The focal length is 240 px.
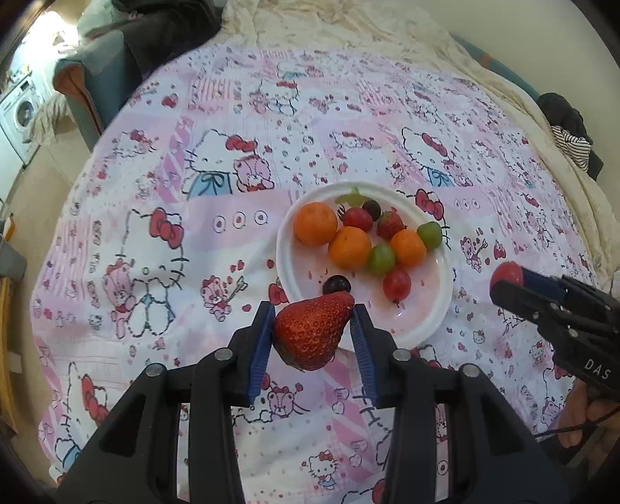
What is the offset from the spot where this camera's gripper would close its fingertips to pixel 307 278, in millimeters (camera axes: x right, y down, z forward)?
(-4, -6, 104)

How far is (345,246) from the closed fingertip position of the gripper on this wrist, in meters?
0.108

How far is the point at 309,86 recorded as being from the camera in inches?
15.50

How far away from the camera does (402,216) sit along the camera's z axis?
0.282 m

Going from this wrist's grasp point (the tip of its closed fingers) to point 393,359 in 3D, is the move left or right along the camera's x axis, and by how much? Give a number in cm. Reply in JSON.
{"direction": "right", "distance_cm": 2.9}

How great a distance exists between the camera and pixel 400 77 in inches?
19.29

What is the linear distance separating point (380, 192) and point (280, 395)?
0.250m

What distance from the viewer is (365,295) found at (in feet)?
0.795

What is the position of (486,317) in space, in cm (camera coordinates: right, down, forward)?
(21.7, 8.4, 22.8)

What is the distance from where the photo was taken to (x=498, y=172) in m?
0.360

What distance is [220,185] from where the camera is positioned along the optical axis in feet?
0.802

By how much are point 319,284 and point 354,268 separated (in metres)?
0.038

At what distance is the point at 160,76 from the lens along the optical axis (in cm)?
26.7

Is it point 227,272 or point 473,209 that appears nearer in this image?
point 227,272

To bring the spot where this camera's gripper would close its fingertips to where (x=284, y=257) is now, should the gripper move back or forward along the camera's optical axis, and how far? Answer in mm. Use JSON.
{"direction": "forward", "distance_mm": 91}

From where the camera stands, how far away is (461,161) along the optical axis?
352 mm

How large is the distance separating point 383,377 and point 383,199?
248 mm

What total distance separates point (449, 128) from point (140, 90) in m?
0.595

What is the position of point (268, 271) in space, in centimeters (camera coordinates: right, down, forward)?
(-4.2, 2.1, 22.7)

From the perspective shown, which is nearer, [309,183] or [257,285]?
[257,285]

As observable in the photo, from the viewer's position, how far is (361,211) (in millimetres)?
260

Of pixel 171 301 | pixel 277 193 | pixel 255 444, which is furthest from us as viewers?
pixel 277 193

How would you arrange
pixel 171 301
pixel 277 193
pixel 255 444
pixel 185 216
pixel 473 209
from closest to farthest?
pixel 255 444 → pixel 171 301 → pixel 185 216 → pixel 277 193 → pixel 473 209

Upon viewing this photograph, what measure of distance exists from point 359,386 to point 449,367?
0.343ft

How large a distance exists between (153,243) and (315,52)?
28.24 inches

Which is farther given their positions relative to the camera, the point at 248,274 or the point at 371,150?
the point at 371,150

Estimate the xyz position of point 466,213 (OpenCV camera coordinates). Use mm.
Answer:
(229, -53, 296)
